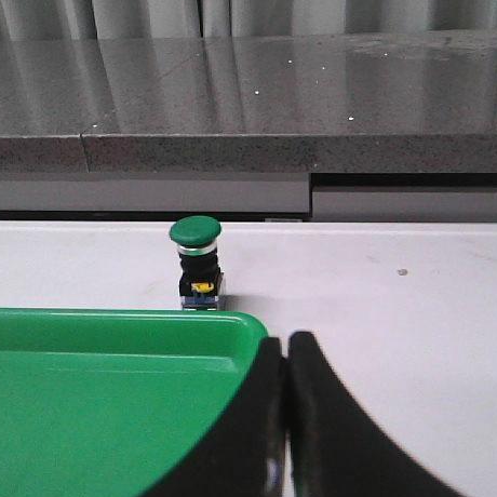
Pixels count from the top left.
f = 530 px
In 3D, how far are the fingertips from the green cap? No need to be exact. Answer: Distance is 0.28 metres.
